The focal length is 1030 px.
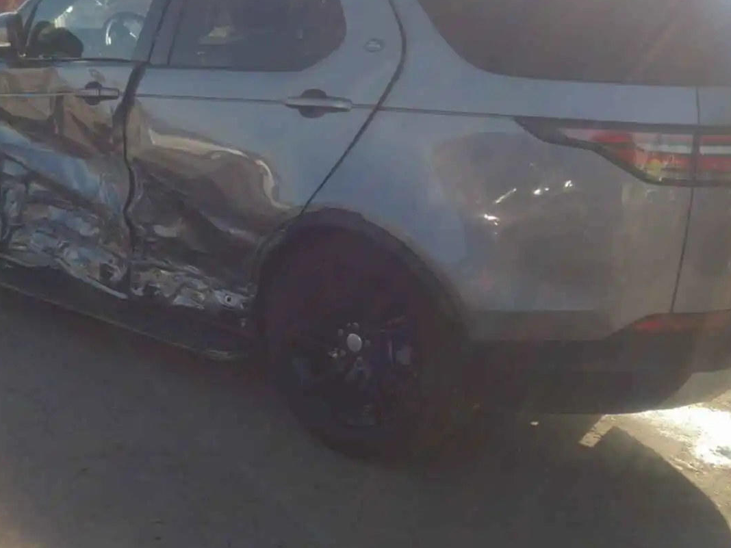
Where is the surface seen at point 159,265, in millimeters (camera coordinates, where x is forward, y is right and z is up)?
(4184, -833, 37)

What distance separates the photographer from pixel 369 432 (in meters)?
3.62

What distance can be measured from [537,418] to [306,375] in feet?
3.43

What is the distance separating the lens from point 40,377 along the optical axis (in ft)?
14.3

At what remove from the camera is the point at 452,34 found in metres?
3.28

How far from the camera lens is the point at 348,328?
361 cm

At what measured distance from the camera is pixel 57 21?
4653 millimetres

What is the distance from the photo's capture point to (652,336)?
311cm

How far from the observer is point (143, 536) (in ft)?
10.4

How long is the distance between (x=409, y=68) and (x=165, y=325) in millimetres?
1533

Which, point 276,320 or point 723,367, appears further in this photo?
point 276,320

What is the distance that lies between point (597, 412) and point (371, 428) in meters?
0.79

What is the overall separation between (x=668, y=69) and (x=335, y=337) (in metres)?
1.44

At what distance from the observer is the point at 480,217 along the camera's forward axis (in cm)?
315

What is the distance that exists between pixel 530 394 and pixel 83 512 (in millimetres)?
1454

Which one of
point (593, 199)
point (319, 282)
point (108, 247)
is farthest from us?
point (108, 247)

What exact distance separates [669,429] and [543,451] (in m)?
0.60

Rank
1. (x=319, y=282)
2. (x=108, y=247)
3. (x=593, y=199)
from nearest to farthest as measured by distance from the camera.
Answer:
(x=593, y=199) < (x=319, y=282) < (x=108, y=247)

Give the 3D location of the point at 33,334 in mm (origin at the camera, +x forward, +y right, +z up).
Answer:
(4860, -1560, -281)

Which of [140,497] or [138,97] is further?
[138,97]

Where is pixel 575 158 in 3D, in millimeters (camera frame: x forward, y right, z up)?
(3007, 615, 338)

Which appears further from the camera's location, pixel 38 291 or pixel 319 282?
pixel 38 291

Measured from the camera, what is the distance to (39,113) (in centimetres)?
459
